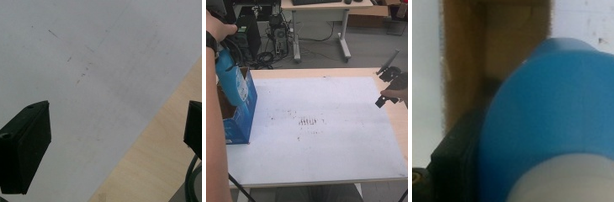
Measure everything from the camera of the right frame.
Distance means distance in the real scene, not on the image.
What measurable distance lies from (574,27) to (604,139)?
1.195ft

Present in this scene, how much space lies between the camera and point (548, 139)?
0.070 meters

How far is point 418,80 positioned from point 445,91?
0.198 metres

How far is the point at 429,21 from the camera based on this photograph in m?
0.431

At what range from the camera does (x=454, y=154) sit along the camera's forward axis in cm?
7.4

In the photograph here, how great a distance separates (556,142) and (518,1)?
1.087ft

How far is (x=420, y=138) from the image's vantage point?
47.2 centimetres

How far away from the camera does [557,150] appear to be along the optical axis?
0.068 metres

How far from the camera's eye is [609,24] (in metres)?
0.399

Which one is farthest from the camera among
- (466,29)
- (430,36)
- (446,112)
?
(430,36)

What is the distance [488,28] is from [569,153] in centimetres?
37.3

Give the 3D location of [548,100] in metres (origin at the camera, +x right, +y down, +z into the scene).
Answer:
(0.010, 0.000, 0.074)

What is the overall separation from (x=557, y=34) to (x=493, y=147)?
0.358 m

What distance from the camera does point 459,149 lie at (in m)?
0.077

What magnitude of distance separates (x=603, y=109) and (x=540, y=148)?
0.020 metres

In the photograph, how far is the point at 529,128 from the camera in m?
0.073

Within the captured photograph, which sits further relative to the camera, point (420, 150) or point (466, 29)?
point (420, 150)

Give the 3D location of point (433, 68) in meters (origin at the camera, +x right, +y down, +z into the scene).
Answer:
(-0.123, -0.050, 0.445)

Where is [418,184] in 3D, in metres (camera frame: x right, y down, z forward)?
(-0.023, 0.020, 0.068)

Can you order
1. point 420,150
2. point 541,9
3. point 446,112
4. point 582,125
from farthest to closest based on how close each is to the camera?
point 420,150 > point 541,9 > point 446,112 > point 582,125

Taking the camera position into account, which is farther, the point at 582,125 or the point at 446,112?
the point at 446,112

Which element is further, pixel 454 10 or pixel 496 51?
pixel 496 51

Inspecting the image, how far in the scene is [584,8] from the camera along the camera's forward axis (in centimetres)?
39.9
